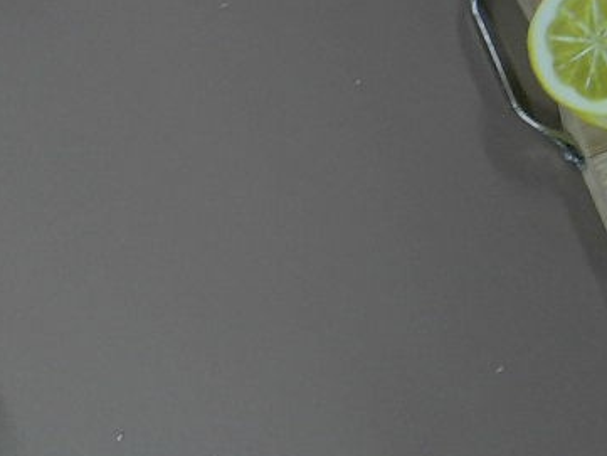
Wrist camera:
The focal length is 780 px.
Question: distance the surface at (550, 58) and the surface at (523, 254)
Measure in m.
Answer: About 0.088 m.

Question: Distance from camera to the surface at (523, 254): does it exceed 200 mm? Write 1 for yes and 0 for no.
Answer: 1

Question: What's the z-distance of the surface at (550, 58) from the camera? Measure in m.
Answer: About 0.320 m.

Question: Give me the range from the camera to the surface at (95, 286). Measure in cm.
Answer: About 35.6 cm.

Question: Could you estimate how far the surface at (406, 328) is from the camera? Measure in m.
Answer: About 0.359 m.

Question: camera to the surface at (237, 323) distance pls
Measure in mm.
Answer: About 358 mm.

